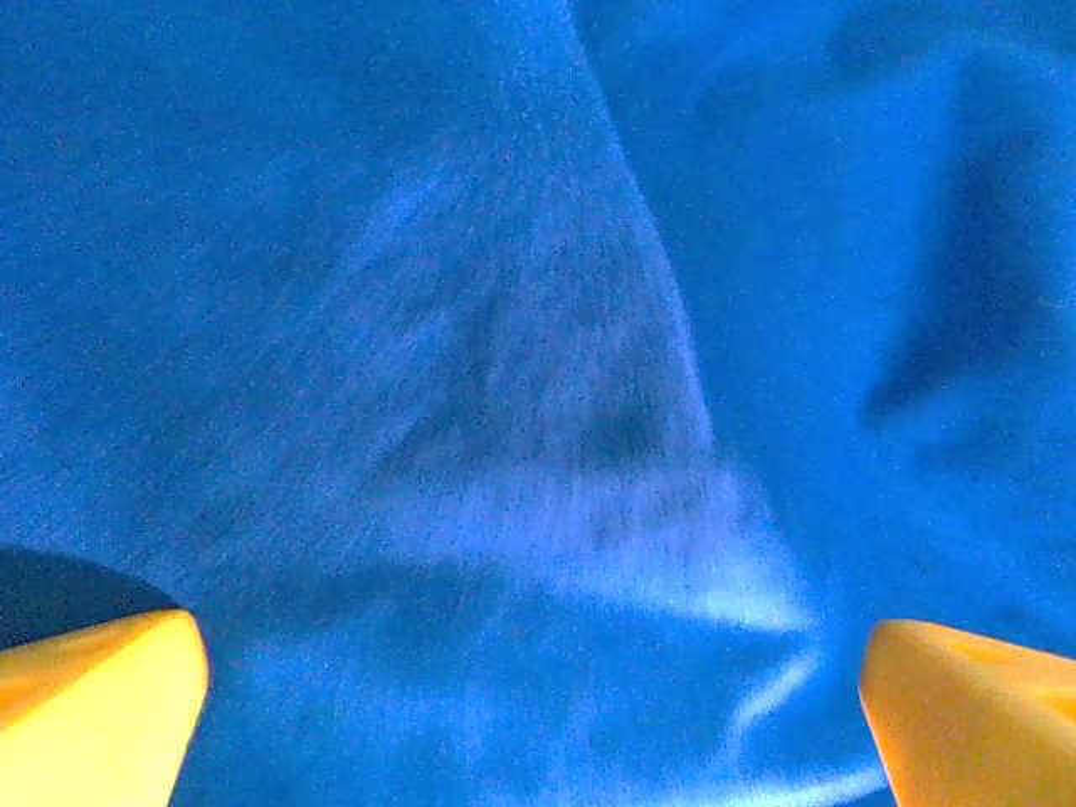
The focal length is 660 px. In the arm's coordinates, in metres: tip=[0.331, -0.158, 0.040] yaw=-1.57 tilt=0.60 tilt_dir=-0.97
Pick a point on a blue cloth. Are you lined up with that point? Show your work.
Blue cloth: at (540, 365)
Going straight down, the gripper lands at: (480, 604)
Error right in the image ≈ 0.012 m
Error up in the image ≈ 0.039 m
Image right, in the arm's axes = (cos(yaw), sin(yaw)) = (cos(-1.57), sin(-1.57)) = (0.001, -1.000)
Image up, in the arm's axes = (-sin(yaw), cos(yaw)) = (1.000, 0.001)
Move = error right · image right + error up · image up = 0.012 · (0.001, -1.000) + 0.039 · (1.000, 0.001) = (0.039, -0.012) m
New position = tip + move = (0.331, -0.158) + (0.039, -0.012) = (0.370, -0.170) m
Distance to move = √(0.039² + (-0.012)²) = 0.041 m
Lined up (within 0.02 m)? 0.041 ≥ 0.02, so no
